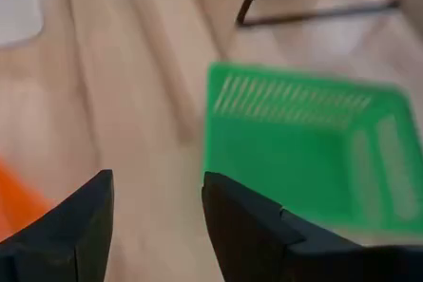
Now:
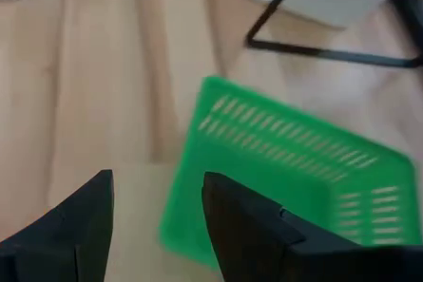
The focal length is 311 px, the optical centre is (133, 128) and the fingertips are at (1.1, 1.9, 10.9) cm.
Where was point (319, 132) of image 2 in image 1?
[316, 87]
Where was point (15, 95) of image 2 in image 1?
[56, 115]
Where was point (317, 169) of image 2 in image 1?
[324, 119]
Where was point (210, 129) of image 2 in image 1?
[224, 108]
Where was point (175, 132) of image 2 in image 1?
[195, 116]
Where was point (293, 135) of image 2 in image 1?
[295, 95]
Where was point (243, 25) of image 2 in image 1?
[232, 9]
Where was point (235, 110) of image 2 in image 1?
[240, 87]
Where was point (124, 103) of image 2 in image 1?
[147, 103]
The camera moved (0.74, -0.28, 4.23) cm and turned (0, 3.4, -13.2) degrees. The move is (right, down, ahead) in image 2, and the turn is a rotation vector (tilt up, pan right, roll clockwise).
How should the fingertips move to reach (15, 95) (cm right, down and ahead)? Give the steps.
Match in image 1: (56, 115)
Lens distortion: small
Corrected for the turn = (56, 115) rotated by (0, -3.4, 13.2) degrees = (41, 95)
Parallax in x = 41 - 15 = 26 px
Pixels from centre = 41 - 133 = -92 px
Depth = (focal length * move right - pixels from centre * move ahead) / parallax = (311 * 0.74 - (-92) * 4.23) / 26 = (230.14 - (-389.16)) / 26 = 619.3 / 26 = 23.8 cm
Right of the camera = (x - centre x) * depth / focal length = (15 - 133) * 23.8 / 311 = -9.0 cm
Down from the camera = (y - centre y) * depth / focal length = (95 - 128) * 23.8 / 311 = -2.5 cm
From the fingertips = (right, down, depth) - fingertips = (-9.0, -2.5, 23.8) - (1.1, 1.9, 10.9) = (-10.1, -4.4, 12.9) cm
Between the fingers? no
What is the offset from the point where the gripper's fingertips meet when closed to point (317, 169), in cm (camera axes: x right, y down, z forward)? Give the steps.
Match in image 1: (324, 119)
Lens distortion: small
Corrected for the turn = (324, 119) rotated by (0, -3.4, 13.2) degrees = (297, 160)
Parallax in x = 297 - 317 = -20 px
Pixels from centre = 297 - 133 = 164 px
Depth = (focal length * move right - pixels from centre * move ahead) / parallax = (311 * 0.74 - 164 * 4.23) / (-20) = (230.14 - 693.72) / (-20) = -463.58 / (-20) = 23.2 cm
Right of the camera ~ 13.9 cm
Down from the camera ~ 3.1 cm
From the fingertips = (right, down, depth) - fingertips = (13.9, 3.1, 23.2) - (1.1, 1.9, 10.9) = (12.8, 1.2, 12.3) cm
Between the fingers? no
